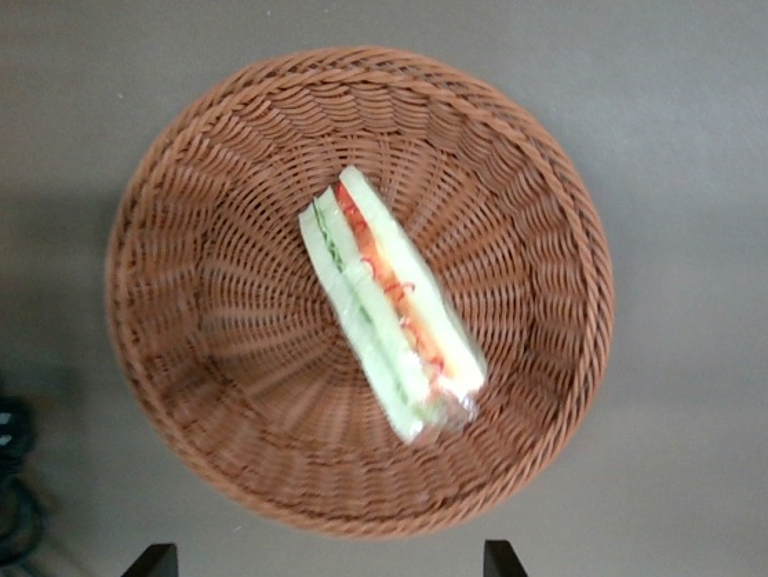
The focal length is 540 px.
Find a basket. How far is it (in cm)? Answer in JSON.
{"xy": [210, 166], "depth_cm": 30.0}
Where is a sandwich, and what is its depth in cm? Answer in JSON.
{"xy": [393, 302], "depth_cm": 26.0}
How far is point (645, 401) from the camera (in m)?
0.38
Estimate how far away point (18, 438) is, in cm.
37.9
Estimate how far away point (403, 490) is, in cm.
36.3
